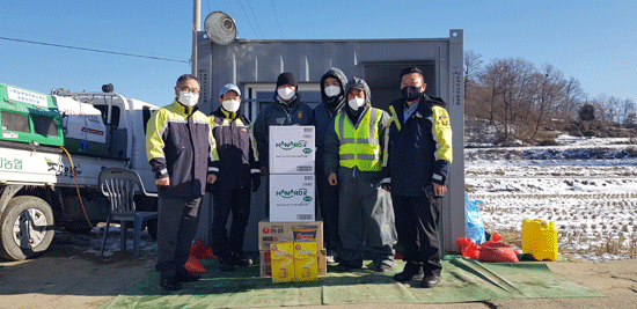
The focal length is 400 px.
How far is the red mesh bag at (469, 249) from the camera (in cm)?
497.5
